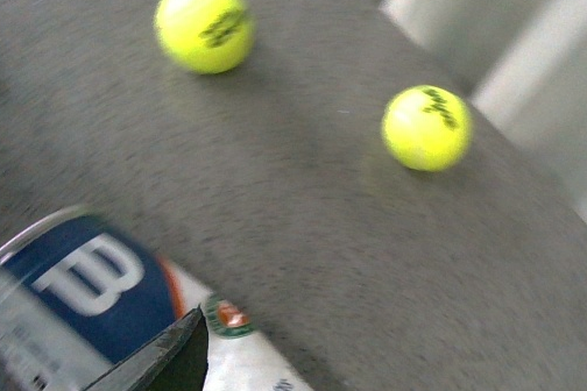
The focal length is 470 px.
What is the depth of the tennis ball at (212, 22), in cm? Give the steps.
True span ≈ 7.1 cm
Opposite edges: (159, 43), (247, 10)
Span in pixels = √((247 − 159)² + (43 − 10)²) = 94 px
Depth = focal length × true span ÷ span in pixels = 470 × 7.1 ÷ 94 = 35.5 cm
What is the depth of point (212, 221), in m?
0.323
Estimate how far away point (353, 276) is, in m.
0.339
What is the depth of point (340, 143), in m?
0.395
